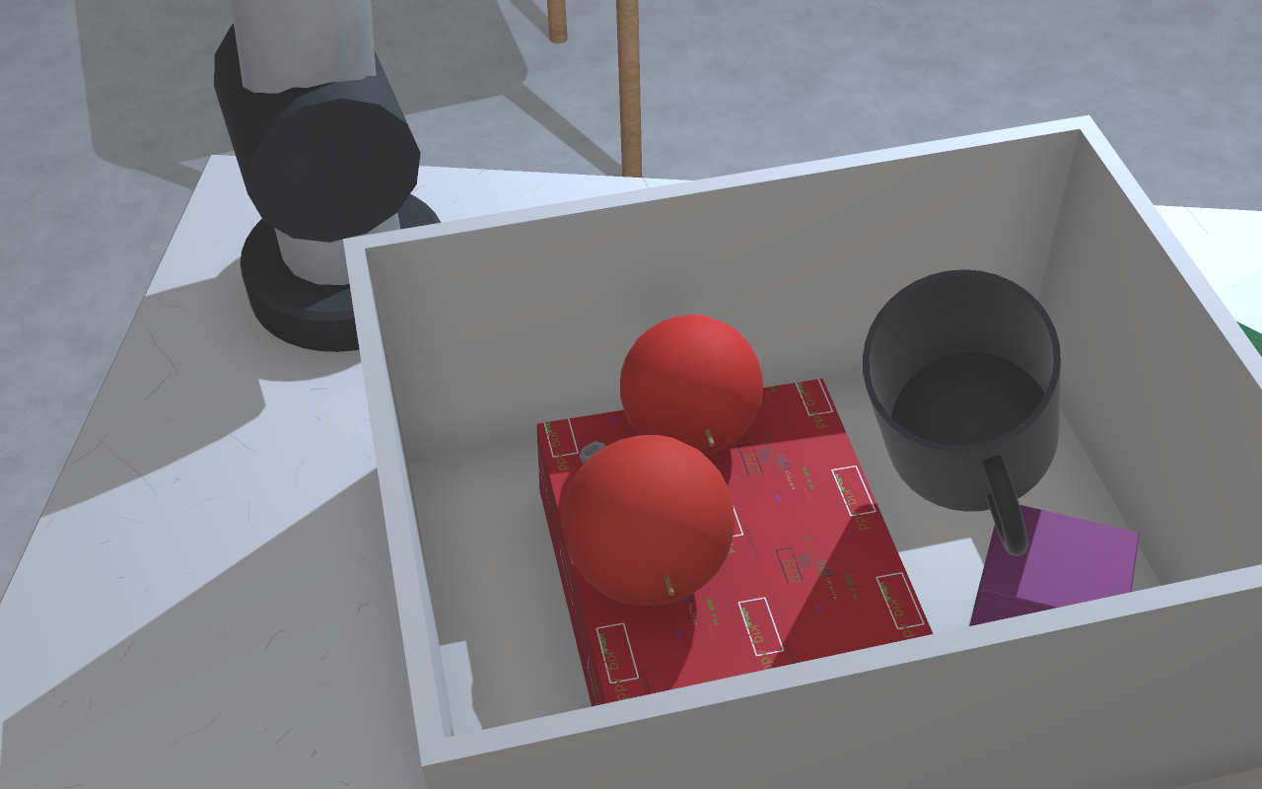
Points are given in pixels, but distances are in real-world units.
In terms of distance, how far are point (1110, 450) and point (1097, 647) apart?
249 millimetres

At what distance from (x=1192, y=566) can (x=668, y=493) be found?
0.286 m

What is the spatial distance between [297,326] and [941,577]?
412mm

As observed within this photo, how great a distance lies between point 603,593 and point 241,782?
208mm

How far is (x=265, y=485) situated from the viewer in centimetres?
86.9

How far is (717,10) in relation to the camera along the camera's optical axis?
7.935 ft

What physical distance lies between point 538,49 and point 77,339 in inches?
33.21

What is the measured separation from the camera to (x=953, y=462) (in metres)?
0.661

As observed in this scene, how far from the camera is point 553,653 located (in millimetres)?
784

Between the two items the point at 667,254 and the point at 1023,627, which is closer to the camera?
the point at 1023,627

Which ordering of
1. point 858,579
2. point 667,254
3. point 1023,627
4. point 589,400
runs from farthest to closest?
point 589,400, point 667,254, point 858,579, point 1023,627

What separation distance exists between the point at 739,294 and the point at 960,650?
0.300 m

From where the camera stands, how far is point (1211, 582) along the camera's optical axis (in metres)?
0.604

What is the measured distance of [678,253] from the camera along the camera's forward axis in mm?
801

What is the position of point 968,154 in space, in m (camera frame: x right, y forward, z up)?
(0.178, 0.796, 0.127)

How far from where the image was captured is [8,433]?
1.842 metres

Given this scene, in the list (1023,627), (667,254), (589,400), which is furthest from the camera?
(589,400)

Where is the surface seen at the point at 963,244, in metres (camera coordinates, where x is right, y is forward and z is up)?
(0.186, 0.845, 0.084)

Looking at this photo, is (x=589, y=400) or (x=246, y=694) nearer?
(x=246, y=694)

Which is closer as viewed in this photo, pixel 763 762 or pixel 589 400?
pixel 763 762

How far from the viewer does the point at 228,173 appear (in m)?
1.061

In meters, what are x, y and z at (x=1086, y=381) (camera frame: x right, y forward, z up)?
(0.256, 0.848, 0.007)

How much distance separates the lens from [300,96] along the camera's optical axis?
32.19 inches
